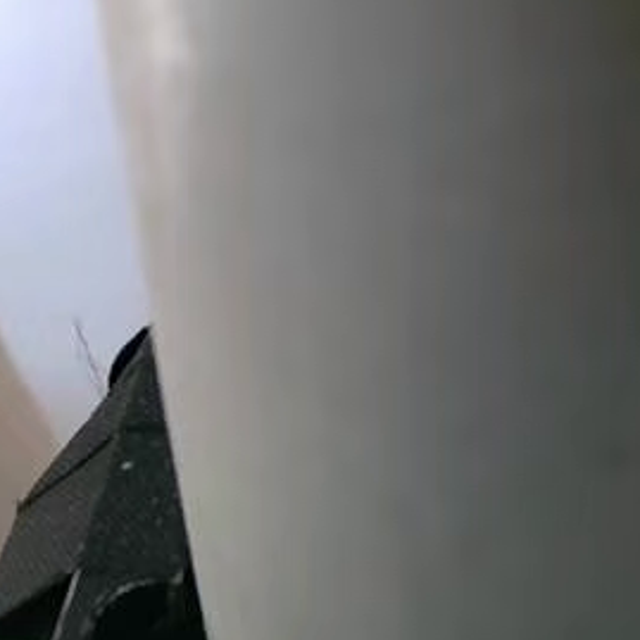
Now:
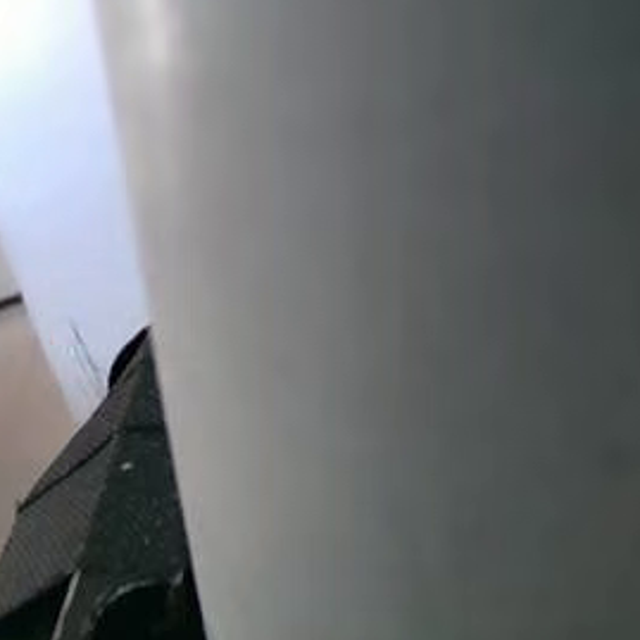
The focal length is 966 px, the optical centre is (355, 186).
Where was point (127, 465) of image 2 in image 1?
on the gripper
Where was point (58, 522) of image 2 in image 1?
on the gripper
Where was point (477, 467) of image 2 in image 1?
out of view
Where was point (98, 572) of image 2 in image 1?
on the gripper
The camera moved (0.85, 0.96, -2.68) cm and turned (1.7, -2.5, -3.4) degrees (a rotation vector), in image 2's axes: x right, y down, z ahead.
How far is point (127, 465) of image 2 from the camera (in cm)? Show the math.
Same point in image 1: it moves with the camera, so can't triangulate
Depth by eye ≈ 6.9 cm
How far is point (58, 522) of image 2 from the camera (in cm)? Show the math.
Same point in image 1: it moves with the camera, so can't triangulate
Depth by eye ≈ 6.7 cm
